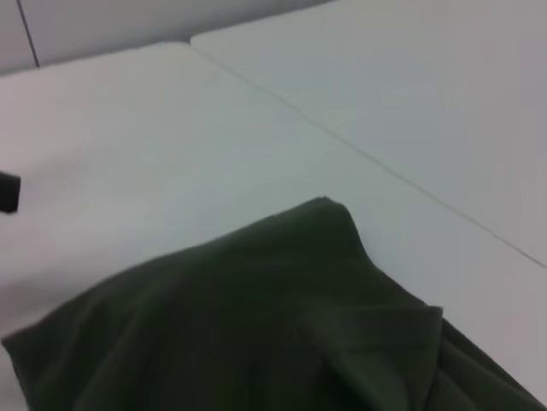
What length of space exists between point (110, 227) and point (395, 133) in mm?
300

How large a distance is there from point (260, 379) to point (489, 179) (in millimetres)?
297

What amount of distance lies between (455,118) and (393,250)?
0.777 feet

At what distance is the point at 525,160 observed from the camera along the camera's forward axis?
1.615 feet

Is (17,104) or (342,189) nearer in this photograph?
(342,189)

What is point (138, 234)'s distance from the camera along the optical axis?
1.341ft

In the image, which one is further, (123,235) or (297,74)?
(297,74)

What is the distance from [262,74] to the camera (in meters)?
0.67

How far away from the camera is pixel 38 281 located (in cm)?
36.9

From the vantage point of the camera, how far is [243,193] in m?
0.46

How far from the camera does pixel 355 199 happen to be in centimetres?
44.8

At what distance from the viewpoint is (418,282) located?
1.199ft

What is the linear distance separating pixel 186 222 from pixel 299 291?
13.4 cm

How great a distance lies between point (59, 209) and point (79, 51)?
0.36 meters

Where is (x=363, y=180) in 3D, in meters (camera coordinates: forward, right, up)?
(0.472, 0.078, 0.024)

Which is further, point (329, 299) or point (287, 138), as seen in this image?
point (287, 138)

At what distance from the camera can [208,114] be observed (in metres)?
0.58

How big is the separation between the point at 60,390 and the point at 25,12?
548 mm

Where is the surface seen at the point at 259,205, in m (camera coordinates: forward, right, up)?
(0.441, -0.017, 0.000)

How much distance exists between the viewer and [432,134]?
0.54m

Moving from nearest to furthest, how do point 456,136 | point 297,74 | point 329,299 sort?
point 329,299, point 456,136, point 297,74

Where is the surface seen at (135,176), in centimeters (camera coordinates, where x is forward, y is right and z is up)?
(48.0, -13.2, 2.7)

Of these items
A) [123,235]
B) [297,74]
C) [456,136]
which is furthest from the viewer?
[297,74]
